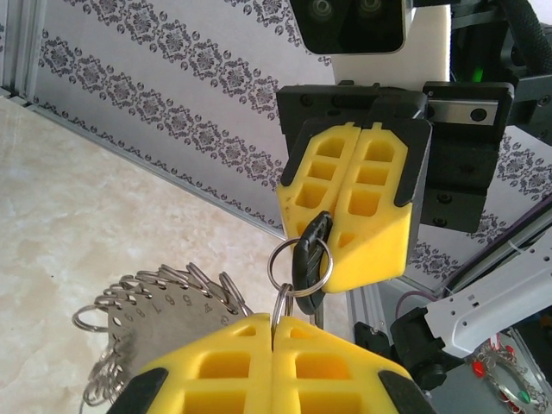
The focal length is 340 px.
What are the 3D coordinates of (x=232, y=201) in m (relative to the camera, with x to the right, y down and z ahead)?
(-0.084, -0.019, 0.753)

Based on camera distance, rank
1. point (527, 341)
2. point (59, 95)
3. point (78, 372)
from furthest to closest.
point (527, 341) > point (59, 95) > point (78, 372)

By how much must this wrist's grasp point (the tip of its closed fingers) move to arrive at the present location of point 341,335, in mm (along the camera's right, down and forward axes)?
(119, 179, 480)

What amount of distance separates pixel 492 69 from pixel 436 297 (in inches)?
29.29

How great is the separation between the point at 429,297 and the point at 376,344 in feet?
0.95

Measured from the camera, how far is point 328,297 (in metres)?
0.63

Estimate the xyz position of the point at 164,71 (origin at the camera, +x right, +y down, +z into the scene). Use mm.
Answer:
(-192, -252, 612)

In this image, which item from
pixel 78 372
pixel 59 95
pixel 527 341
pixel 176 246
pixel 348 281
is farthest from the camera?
pixel 527 341

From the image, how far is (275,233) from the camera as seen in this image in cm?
72.1

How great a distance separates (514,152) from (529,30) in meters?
0.55

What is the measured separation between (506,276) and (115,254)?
502mm

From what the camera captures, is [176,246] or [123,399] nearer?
[123,399]

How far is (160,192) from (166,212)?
48 millimetres

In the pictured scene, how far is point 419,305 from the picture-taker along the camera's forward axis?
2.505 feet

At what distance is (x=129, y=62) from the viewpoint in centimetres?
61.0

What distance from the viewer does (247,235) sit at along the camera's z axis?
0.64 metres

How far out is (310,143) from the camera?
143 mm

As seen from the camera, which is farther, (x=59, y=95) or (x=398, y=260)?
(x=59, y=95)

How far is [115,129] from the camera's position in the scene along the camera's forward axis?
27.03 inches

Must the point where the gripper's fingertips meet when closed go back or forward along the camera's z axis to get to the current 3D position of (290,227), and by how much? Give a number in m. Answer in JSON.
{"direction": "forward", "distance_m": 0.033}

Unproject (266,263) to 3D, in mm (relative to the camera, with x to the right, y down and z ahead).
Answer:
(-6, 96, 608)

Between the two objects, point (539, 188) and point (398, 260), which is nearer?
point (398, 260)

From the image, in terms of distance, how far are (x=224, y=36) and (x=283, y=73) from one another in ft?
0.38

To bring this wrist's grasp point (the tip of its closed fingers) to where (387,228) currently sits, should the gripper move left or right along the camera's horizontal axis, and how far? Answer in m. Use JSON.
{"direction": "right", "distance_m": 0.038}

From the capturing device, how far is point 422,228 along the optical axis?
29.33 inches

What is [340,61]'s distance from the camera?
16.2 cm

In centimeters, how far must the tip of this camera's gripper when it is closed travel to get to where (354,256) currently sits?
3.9
